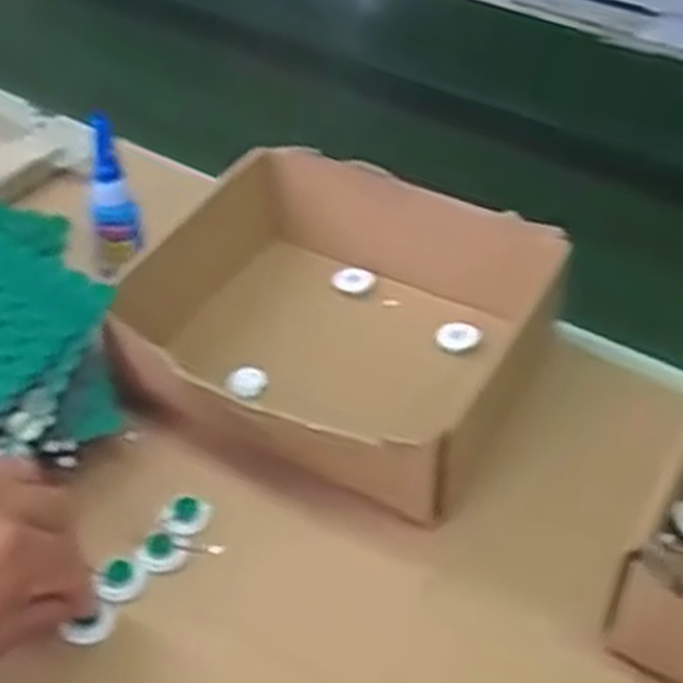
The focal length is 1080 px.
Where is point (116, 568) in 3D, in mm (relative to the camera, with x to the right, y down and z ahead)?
(-108, 109, 524)

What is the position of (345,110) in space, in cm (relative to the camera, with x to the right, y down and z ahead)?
(0.5, -31.2, 145.5)

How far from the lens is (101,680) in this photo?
19.41 inches

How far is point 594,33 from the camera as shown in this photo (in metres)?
0.976

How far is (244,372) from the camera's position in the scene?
61.9cm

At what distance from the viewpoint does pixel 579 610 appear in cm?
53.2

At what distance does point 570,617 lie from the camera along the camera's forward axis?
20.83 inches

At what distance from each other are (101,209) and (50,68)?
905 mm

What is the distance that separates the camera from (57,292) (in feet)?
1.873

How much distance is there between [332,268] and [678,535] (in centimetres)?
27.2

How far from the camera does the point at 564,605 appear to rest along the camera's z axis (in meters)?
0.535

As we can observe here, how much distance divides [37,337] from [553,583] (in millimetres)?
288

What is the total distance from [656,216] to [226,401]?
0.830 metres

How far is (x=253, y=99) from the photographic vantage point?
4.826 ft

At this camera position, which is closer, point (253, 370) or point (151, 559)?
point (151, 559)

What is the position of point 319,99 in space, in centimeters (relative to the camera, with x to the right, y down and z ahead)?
(-3.0, -32.8, 146.0)

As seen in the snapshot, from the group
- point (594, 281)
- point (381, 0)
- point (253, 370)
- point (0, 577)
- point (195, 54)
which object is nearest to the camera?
point (0, 577)

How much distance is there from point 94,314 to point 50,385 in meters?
0.049

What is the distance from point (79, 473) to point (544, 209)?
87.5cm

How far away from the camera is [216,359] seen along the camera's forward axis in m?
0.639

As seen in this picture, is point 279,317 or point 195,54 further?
point 195,54

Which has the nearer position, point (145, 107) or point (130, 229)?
point (130, 229)

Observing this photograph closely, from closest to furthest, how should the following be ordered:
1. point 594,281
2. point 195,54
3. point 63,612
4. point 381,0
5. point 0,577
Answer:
point 0,577
point 63,612
point 381,0
point 594,281
point 195,54
